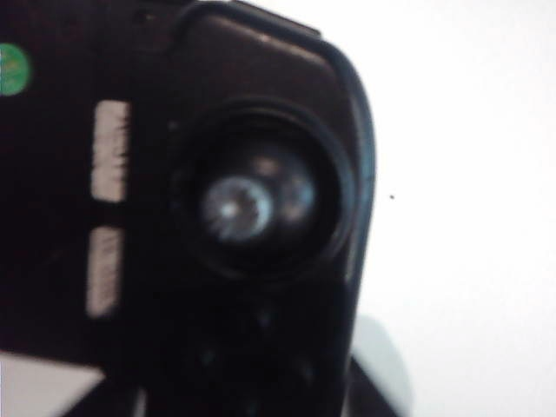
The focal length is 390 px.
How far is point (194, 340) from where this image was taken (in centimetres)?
7.9

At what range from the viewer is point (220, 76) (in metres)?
0.07

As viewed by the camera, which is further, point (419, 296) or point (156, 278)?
point (419, 296)

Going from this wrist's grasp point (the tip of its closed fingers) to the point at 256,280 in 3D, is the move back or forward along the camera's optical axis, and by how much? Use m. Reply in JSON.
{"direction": "back", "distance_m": 0.019}

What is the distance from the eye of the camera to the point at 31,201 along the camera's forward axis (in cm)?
8.8

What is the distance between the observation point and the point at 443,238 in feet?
0.36

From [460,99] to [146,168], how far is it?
7.8 centimetres

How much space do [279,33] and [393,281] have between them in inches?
2.99

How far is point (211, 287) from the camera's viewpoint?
7.7cm

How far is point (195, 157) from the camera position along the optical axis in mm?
74

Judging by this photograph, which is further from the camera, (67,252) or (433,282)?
(433,282)

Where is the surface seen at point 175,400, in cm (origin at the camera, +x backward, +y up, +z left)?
(-8.2, -4.0, 2.2)

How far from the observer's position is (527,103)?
0.325 ft

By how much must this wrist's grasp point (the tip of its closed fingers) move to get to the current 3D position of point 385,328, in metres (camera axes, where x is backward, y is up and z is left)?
(-0.025, 0.000, -0.040)

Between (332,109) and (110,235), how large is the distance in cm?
5.1

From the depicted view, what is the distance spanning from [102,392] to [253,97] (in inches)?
2.64

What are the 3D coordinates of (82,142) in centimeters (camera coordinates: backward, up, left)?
(-8.2, 1.3, 4.2)

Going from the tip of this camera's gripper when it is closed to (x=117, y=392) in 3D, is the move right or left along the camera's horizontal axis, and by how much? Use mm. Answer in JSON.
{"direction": "left", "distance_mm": 26}

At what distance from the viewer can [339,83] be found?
7.5 centimetres

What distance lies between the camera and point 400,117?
10.3 centimetres

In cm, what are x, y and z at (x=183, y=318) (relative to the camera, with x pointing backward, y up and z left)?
(-7.9, -2.2, 2.0)

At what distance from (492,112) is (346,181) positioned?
53 millimetres

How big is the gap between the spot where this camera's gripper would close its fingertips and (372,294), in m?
0.04

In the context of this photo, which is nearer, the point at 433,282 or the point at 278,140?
the point at 278,140

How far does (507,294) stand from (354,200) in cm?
6.9
